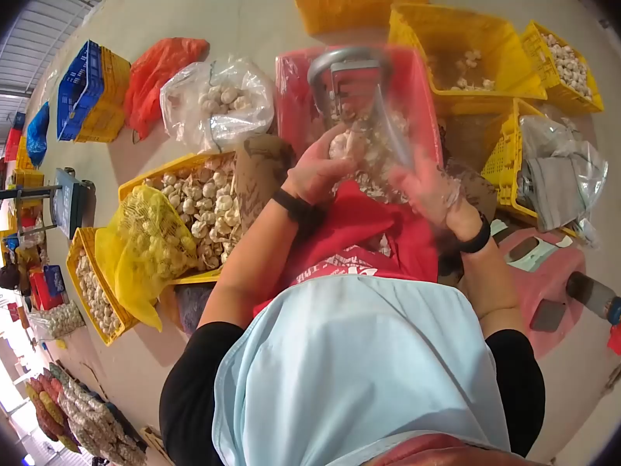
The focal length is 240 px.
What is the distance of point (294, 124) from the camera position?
1.916 feet

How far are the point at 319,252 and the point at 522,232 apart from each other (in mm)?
696

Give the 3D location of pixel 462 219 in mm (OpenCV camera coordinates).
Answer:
(203, -17, 270)

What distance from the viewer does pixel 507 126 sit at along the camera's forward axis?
0.509 metres

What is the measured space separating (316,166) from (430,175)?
0.161 metres

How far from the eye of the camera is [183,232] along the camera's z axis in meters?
0.627

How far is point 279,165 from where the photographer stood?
0.402 m

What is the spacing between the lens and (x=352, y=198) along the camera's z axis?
48.3cm

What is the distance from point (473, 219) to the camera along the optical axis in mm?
272

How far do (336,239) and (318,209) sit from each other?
7.6 centimetres

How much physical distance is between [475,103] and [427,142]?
0.313 m

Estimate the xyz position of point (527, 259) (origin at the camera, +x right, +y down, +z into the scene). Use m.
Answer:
(0.608, 0.076, 0.456)

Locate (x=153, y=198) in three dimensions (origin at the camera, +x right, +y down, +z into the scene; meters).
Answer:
(-0.452, -0.098, 0.575)

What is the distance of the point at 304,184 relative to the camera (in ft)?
1.141

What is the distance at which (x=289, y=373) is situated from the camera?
0.483 feet

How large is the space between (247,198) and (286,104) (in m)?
0.304

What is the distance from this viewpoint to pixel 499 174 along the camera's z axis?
59.3 centimetres
